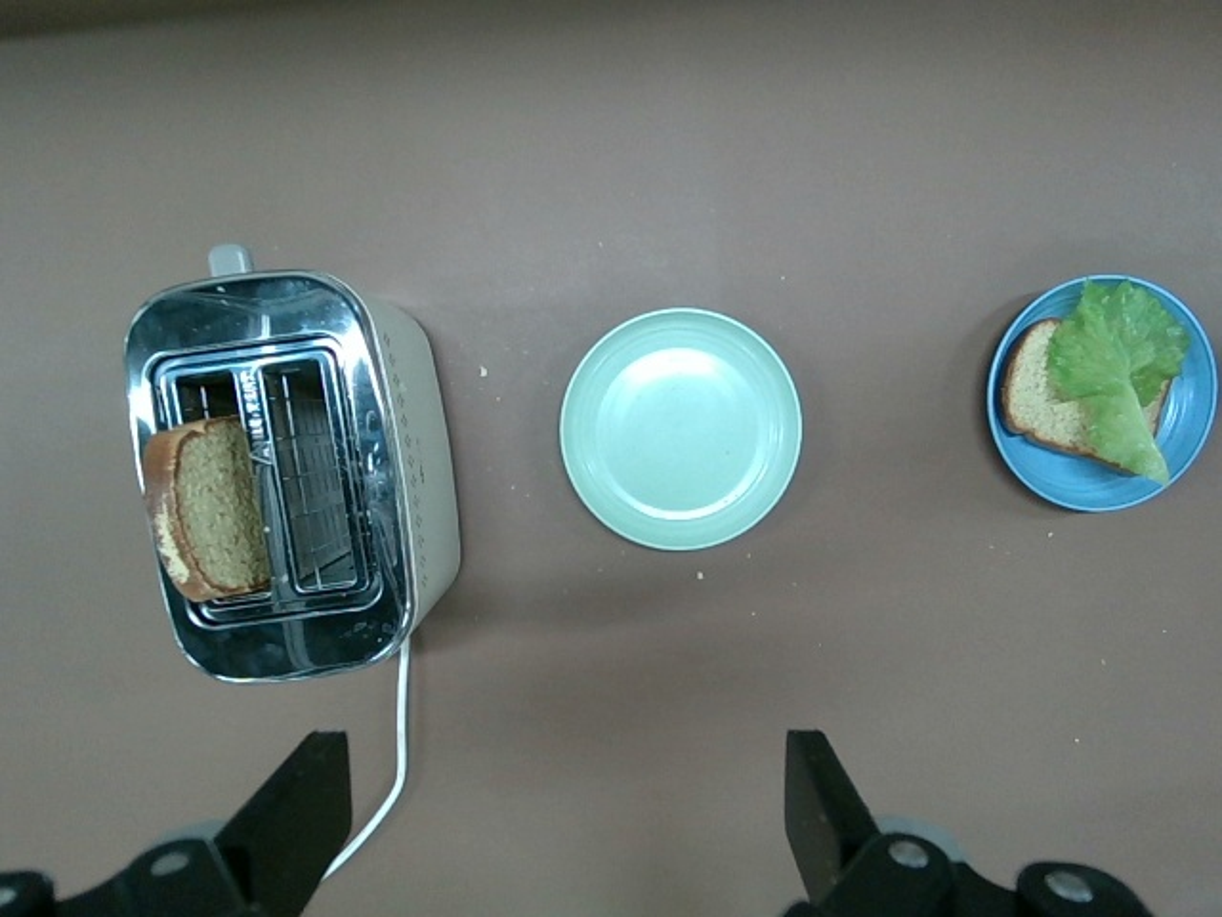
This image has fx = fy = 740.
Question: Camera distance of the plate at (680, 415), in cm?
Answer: 62.2cm.

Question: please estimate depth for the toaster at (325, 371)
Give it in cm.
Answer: 43.5cm.

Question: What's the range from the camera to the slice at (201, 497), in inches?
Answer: 16.4in.

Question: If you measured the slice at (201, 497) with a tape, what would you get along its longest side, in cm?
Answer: 10.0cm.

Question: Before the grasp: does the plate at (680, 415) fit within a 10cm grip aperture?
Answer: No.

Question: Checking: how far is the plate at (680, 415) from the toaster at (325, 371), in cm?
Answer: 29.3cm.

